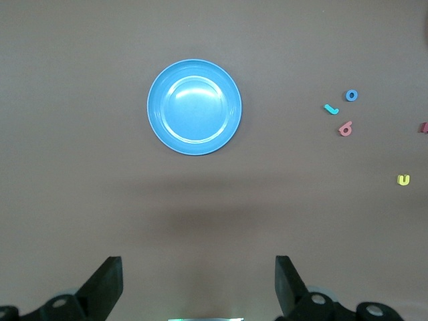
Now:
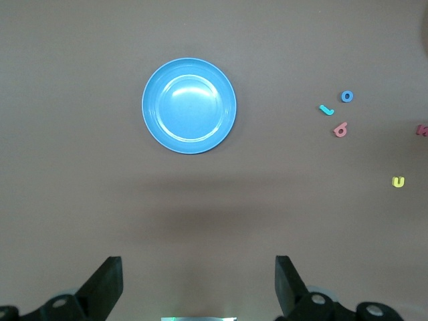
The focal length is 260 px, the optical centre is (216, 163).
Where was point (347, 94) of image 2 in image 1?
[351, 93]
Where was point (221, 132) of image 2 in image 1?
[226, 133]
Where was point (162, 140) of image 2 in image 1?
[167, 142]
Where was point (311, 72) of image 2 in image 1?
[315, 72]
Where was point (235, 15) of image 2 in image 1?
[239, 15]
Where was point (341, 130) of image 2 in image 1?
[346, 129]
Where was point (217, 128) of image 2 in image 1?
[222, 129]
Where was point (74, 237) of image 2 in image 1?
[80, 239]
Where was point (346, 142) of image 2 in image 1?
[351, 141]
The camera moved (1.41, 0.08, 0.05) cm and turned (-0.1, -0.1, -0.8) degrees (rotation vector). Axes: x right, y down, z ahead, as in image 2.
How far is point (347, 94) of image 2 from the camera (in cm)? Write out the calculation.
Same point in image 1: (351, 93)
Lens distortion: small
Corrected for the turn = (351, 93) rotated by (0.1, 0.1, 0.8) degrees = (353, 94)
Parallax in x = 353 − 347 = 6 px, too small to triangulate
Estimated depth ≈ 56.0 cm
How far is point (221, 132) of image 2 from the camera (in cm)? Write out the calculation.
Same point in image 1: (226, 133)
Lens distortion: small
Corrected for the turn = (226, 133) rotated by (0.1, 0.1, 0.8) degrees = (227, 133)
Parallax in x = 227 − 221 = 6 px, too small to triangulate
Estimated depth ≈ 56.3 cm
